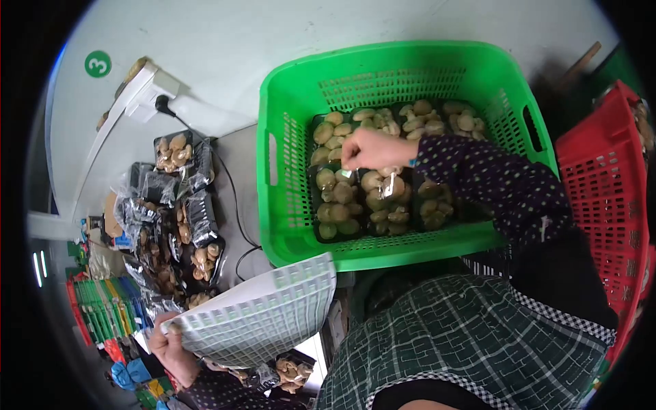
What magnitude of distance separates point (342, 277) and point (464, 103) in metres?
0.781

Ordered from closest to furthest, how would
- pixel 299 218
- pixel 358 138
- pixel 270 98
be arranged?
pixel 358 138, pixel 270 98, pixel 299 218

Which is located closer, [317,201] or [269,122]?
[269,122]

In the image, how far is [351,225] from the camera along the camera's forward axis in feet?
1.683

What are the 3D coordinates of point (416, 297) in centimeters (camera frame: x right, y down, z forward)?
(9.6, 13.4, 25.3)

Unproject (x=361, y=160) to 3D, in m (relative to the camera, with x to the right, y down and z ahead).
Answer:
(0.025, -0.060, 0.324)

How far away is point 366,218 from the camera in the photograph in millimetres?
536

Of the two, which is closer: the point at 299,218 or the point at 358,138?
the point at 358,138

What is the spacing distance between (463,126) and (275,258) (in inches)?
21.27

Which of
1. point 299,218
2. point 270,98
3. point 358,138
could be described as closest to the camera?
point 358,138

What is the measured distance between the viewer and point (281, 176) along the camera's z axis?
413 mm

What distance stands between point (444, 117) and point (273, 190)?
48.8 cm

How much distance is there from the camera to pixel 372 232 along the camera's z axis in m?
0.542

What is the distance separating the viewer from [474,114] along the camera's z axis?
0.491 meters

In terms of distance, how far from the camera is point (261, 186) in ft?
1.167

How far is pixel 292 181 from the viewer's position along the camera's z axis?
18.35 inches

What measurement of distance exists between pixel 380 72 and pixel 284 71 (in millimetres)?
222

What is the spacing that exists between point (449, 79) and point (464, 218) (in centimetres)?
37.9

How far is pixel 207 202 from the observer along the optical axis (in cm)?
60.0

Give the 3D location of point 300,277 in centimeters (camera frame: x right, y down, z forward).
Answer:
(-6.0, 10.5, 26.3)

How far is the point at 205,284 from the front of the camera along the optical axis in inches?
23.77

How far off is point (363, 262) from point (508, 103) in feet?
1.634
